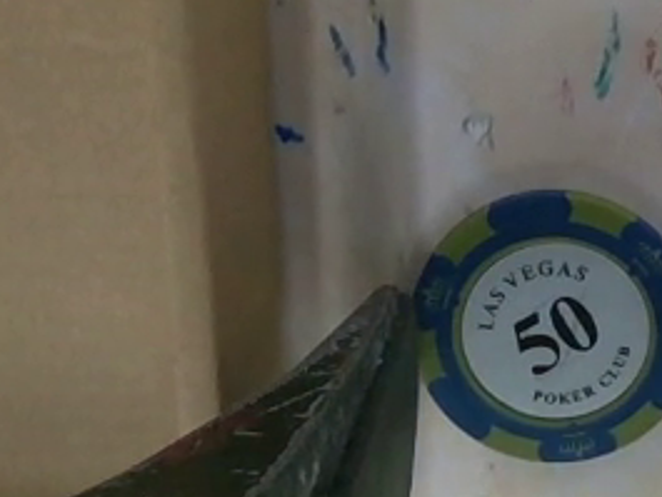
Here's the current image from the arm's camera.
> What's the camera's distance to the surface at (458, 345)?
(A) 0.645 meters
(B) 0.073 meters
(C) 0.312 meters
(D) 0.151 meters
(D) 0.151 meters
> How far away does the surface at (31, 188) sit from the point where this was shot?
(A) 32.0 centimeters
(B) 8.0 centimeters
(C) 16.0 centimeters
(C) 16.0 centimeters
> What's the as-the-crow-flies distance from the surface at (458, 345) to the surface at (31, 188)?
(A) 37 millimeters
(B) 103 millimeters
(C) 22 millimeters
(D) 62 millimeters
(D) 62 millimeters
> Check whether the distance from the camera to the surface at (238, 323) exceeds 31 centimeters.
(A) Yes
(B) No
(B) No
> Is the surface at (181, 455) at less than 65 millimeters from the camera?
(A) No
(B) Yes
(A) No
